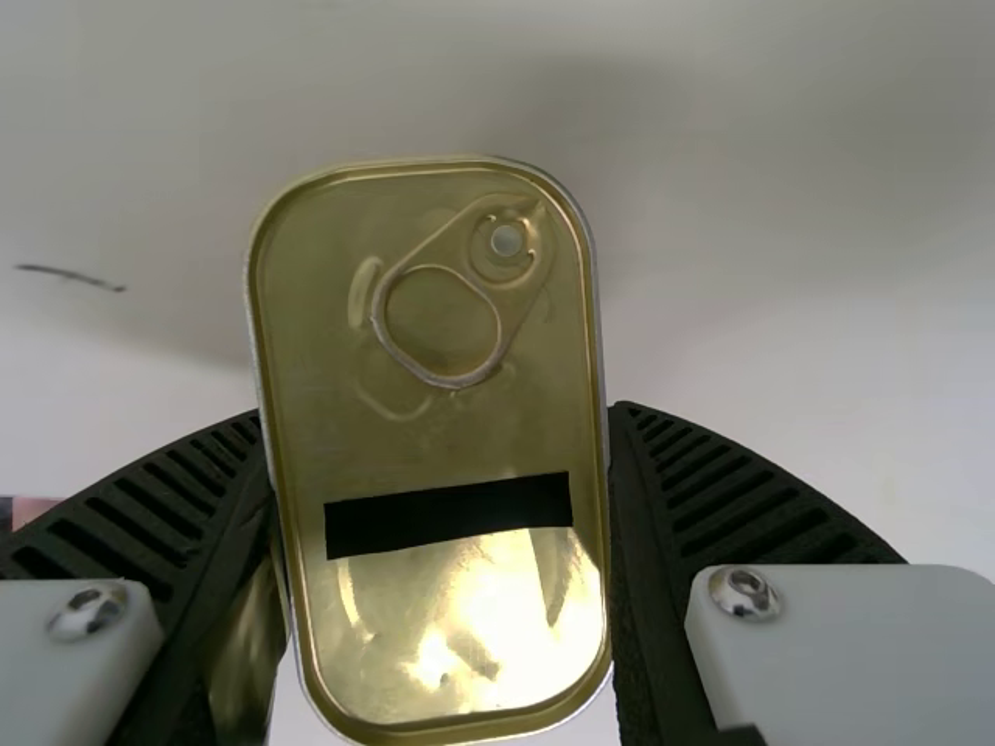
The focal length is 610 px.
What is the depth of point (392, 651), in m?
0.10
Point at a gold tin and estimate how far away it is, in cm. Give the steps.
Pixel: (423, 303)
Edge pixels: (271, 465), (604, 437)
Span in the image = sqrt((604 - 271)**2 + (465 - 437)**2) = 334 px
Real span ~ 5.5 cm
Depth = focal length * real span / span in the image = 610 * 5.5 / 334 = 10.0 cm
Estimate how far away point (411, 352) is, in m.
0.10
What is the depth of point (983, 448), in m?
0.20
